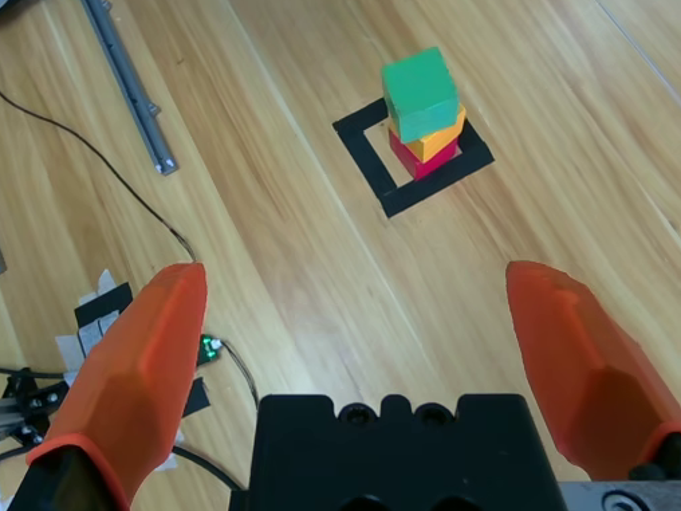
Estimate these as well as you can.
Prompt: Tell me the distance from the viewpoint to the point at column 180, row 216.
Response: ~47.2 cm

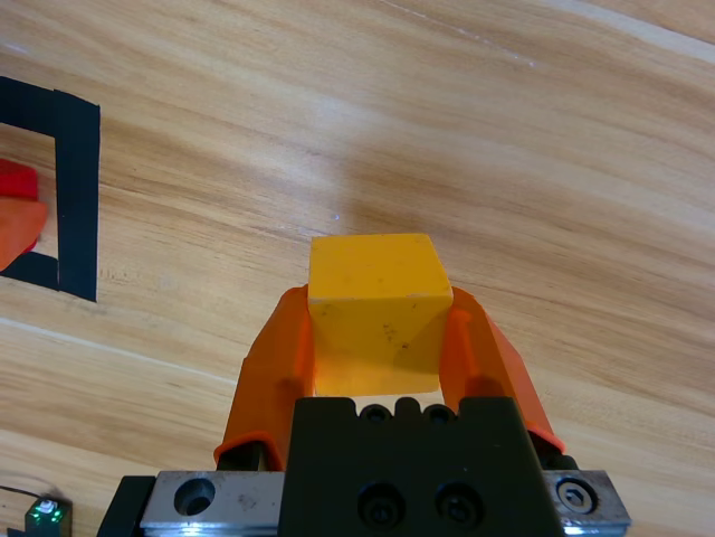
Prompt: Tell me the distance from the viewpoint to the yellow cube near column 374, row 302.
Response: ~12.3 cm

